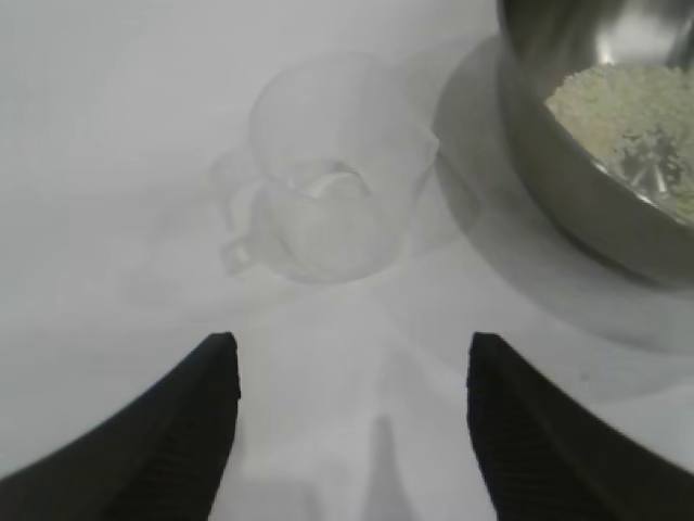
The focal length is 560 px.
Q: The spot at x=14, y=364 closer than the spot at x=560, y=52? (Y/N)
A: Y
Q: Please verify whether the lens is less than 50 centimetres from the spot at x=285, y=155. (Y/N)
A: Y
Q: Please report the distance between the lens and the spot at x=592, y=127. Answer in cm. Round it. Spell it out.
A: thirty centimetres
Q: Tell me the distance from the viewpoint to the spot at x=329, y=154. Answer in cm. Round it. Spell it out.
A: twenty-nine centimetres
